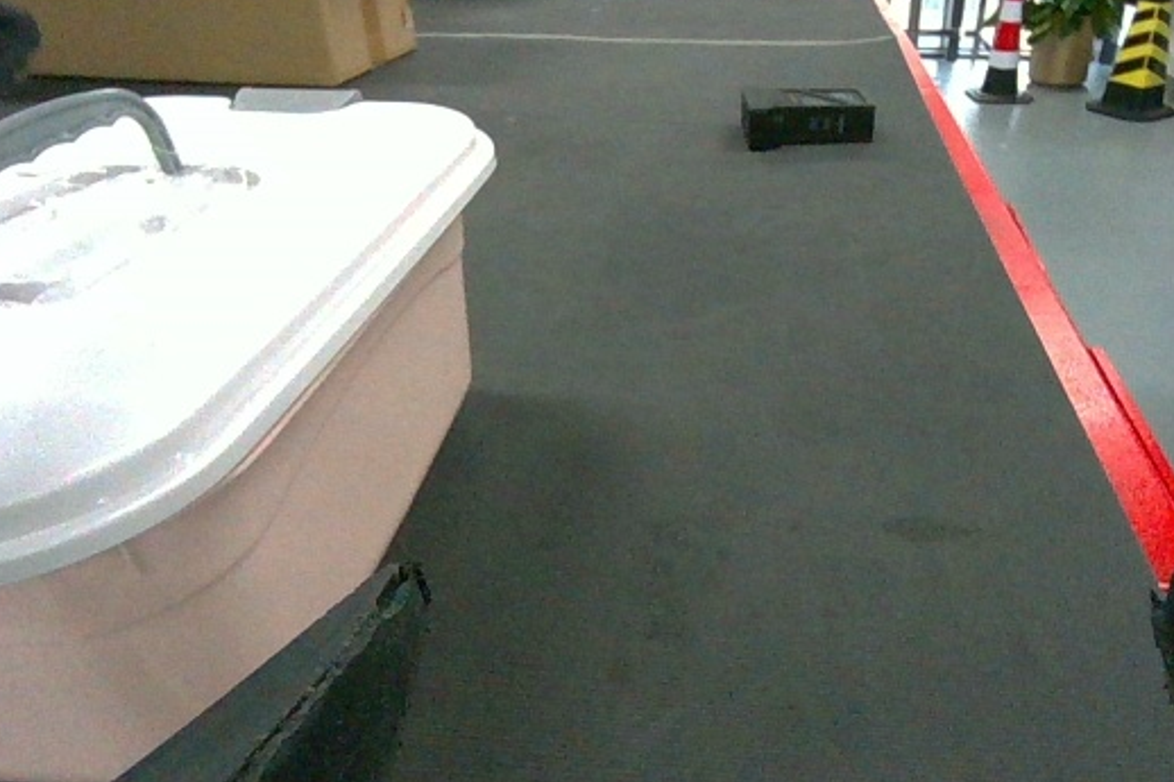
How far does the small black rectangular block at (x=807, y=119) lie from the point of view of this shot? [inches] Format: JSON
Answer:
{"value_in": 37.8}
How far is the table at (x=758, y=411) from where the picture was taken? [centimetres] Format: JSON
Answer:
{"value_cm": 52.8}
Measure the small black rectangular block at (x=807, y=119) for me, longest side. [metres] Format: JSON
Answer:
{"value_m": 0.148}
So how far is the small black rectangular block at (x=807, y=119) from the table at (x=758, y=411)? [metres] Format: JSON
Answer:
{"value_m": 0.530}
